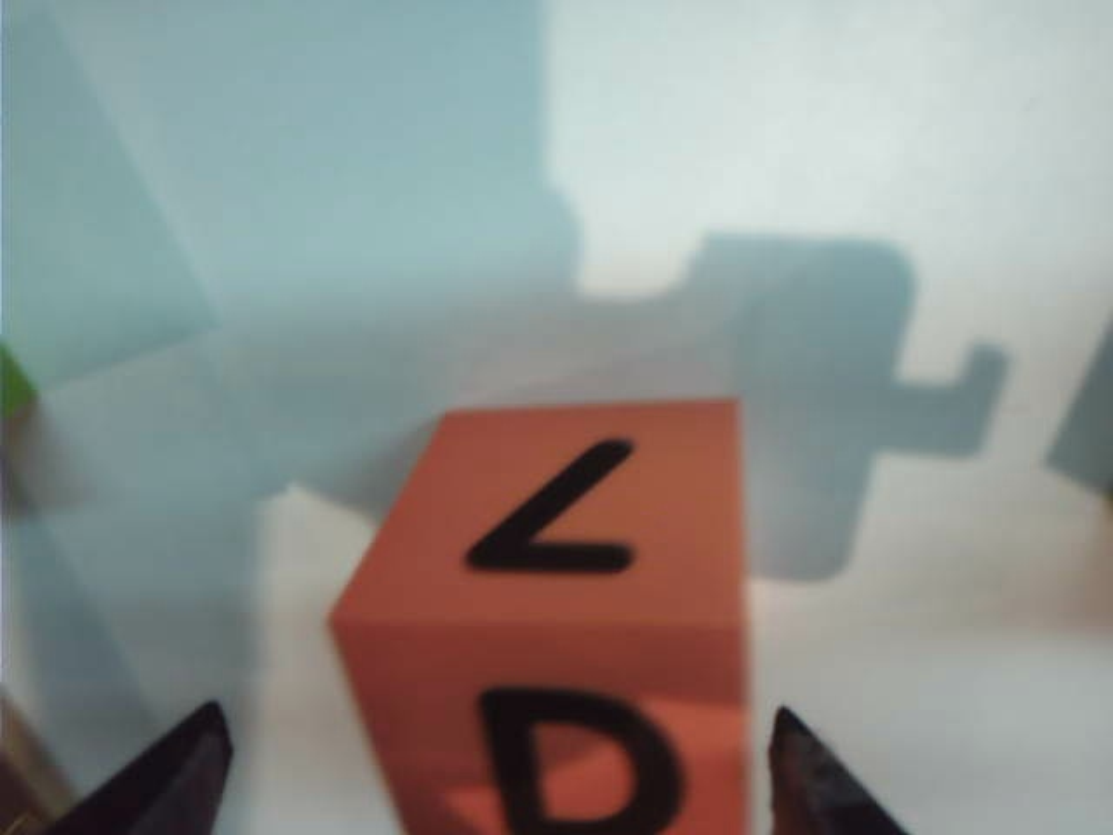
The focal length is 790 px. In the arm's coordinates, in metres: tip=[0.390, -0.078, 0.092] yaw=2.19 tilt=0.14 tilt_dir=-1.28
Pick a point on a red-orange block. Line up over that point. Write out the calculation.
Red-orange block: pixel (539, 621)
Going straight down, the gripper lands at: (501, 710)
Gap right in the picture ≈ 0.005 m
Gap up in the picture ≈ 0.015 m
Picture right, in the arm's axes = (cos(yaw), sin(yaw)) = (cos(2.19), sin(2.19)) = (-0.580, 0.814)
Picture up, in the arm's axes = (-sin(yaw), cos(yaw)) = (-0.814, -0.580)
Move = gap right × picture right + gap up × picture up = 0.005 × (-0.580, 0.814) + 0.015 × (-0.814, -0.580) = (-0.015, -0.005) m
Goal = tip + move = (0.390, -0.078) + (-0.015, -0.005) = (0.375, -0.083) m
Length of the move = √((-0.015)² + (-0.005)²) = 0.016 m
Lined up before the move (within 0.02 m)? 0.016 < 0.02, so yes
